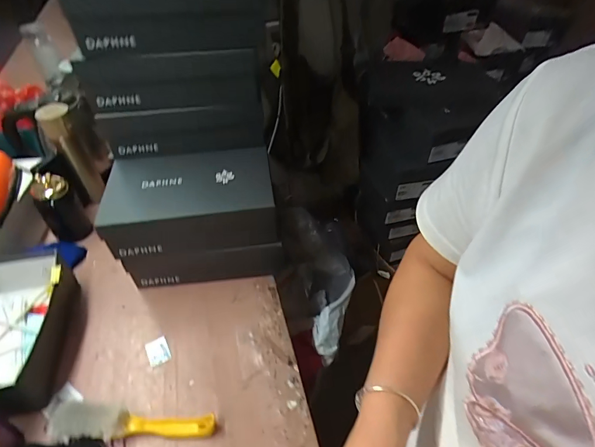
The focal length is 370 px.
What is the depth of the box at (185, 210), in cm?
70.3
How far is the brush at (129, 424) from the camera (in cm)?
54.8
